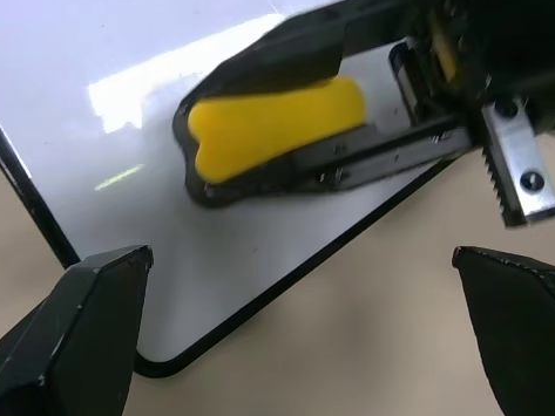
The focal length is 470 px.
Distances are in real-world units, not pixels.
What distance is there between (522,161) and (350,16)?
0.196ft

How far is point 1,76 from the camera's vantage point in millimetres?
118

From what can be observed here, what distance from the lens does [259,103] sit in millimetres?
130

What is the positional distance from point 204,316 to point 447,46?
0.332ft

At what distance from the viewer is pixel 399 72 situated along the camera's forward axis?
5.94 inches

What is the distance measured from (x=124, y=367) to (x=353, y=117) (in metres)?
0.09

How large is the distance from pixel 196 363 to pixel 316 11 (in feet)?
0.35

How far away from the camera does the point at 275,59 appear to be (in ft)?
0.41

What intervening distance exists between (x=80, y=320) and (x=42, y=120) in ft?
0.25

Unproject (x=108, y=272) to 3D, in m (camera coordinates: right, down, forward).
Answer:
(-0.028, 0.011, 0.077)

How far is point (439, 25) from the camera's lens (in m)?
0.12

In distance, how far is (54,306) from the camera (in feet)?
0.22

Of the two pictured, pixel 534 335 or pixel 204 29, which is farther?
pixel 204 29

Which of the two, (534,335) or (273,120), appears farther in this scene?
(273,120)

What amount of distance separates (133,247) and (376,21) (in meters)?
0.09

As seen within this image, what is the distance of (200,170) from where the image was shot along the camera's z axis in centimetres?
12.4

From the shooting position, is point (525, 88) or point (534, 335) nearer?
point (534, 335)

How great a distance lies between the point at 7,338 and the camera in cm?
6.3

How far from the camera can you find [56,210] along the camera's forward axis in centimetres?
12.1

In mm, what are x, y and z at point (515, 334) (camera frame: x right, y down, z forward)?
(42, 22, 81)

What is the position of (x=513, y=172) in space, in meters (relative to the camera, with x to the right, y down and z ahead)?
(0.060, -0.009, 0.118)
